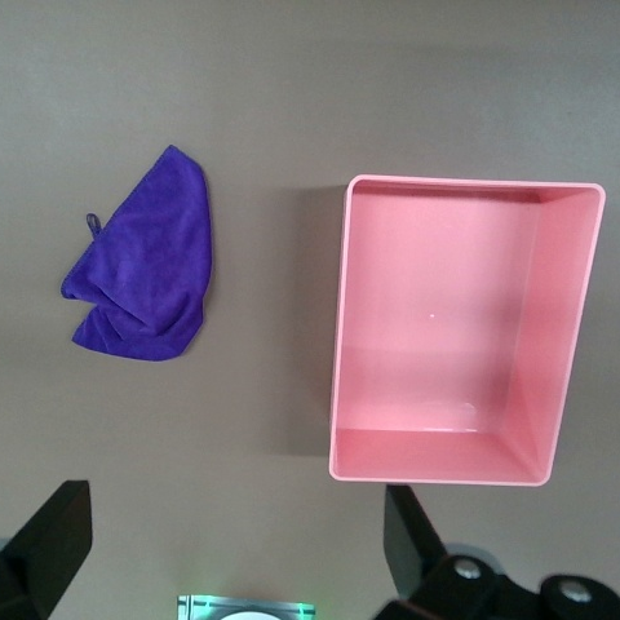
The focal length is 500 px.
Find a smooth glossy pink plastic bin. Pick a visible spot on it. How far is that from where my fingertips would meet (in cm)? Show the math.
Where the fingertips would meet: at (242, 494), depth ≈ 16.4 cm
Smooth glossy pink plastic bin: at (463, 284), depth ≈ 58.0 cm
Ahead = object depth - fingertip depth = 58.0 - 16.4 = 41.6 cm
Right of the fingertips ≈ 22.9 cm
Down from the fingertips ≈ -9.1 cm
Straight-line distance = √(ahead² + right² + down²) = √(41.6² + 22.9² + (-9.1)²) = 48.4 cm
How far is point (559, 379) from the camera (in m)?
0.51
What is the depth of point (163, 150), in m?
0.55
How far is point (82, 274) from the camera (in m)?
0.58
